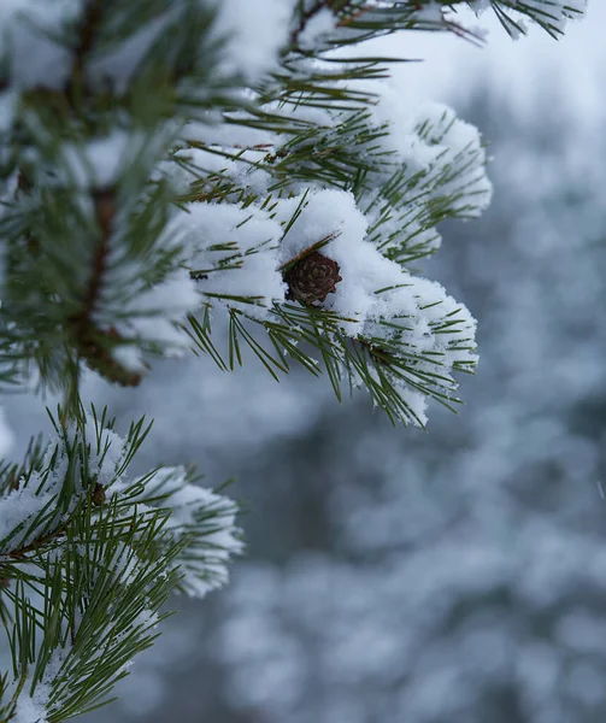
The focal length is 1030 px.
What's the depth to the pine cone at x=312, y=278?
0.545 m.
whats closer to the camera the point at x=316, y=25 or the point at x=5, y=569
The point at x=316, y=25.
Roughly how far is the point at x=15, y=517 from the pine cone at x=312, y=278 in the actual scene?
0.216 m.
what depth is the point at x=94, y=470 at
0.587 m.
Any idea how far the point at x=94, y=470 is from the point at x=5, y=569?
0.074 m.
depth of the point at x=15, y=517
0.580 m.
